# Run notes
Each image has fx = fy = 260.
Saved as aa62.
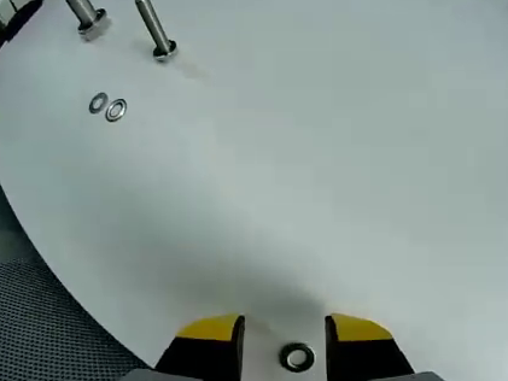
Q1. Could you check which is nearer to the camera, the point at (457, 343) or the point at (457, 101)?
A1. the point at (457, 343)

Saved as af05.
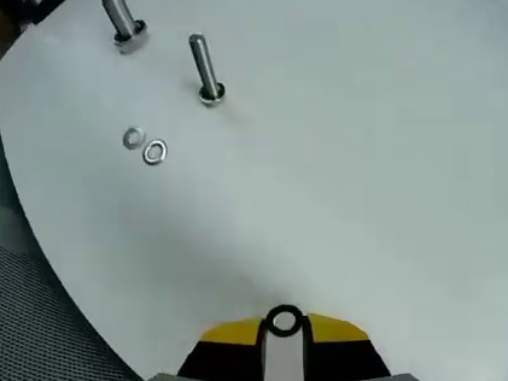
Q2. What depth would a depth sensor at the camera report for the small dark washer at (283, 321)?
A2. 5.0 inches

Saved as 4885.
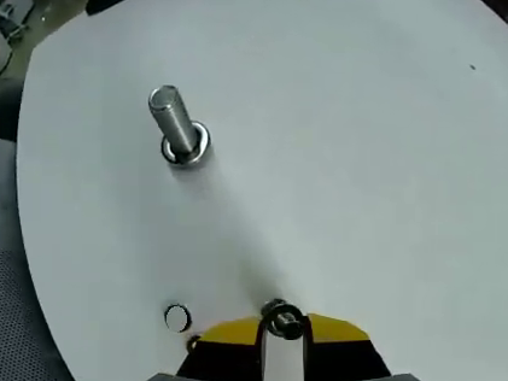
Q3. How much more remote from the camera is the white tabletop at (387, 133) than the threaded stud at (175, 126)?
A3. 1.9 inches

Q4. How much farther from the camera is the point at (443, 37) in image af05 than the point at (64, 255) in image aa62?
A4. 2.5 inches

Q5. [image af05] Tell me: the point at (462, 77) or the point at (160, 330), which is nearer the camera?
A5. the point at (160, 330)

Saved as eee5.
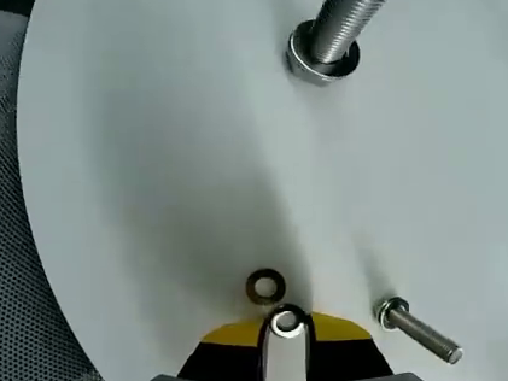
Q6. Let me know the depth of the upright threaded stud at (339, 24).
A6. 3.2 inches

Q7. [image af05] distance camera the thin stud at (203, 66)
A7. 5.8 inches

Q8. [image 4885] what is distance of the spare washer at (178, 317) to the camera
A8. 5.9 inches

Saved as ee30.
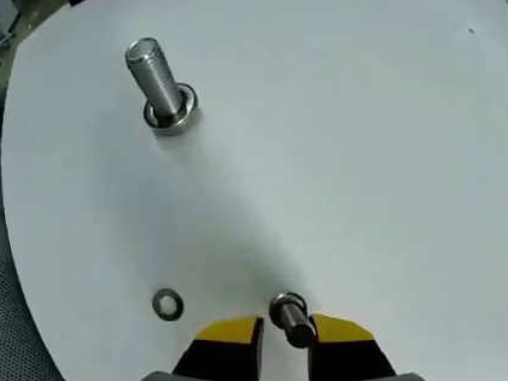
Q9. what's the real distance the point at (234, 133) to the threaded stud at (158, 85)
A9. 2.3 inches

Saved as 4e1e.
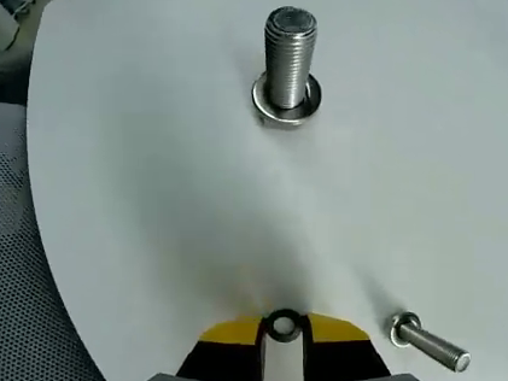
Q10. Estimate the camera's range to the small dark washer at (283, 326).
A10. 4.7 inches

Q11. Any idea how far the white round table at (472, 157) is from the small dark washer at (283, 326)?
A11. 6.7 inches

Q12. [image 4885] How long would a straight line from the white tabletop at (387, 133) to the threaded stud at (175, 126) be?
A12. 6.6 inches

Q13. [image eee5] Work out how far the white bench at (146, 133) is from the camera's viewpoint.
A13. 4.7 inches

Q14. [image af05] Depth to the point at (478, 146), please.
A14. 6.6 inches

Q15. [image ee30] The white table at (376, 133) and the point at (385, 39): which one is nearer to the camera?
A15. the white table at (376, 133)

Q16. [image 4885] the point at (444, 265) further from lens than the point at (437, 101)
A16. no

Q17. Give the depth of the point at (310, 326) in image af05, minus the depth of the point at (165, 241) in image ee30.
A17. -2.1 inches

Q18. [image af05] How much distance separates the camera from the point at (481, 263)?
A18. 5.5 inches

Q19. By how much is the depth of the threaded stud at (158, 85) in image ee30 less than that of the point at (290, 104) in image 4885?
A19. 3.1 inches

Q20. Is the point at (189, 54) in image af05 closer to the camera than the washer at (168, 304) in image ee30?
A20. no

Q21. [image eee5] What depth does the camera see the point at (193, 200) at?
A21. 4.7 inches

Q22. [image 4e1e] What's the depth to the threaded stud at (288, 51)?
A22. 3.5 inches

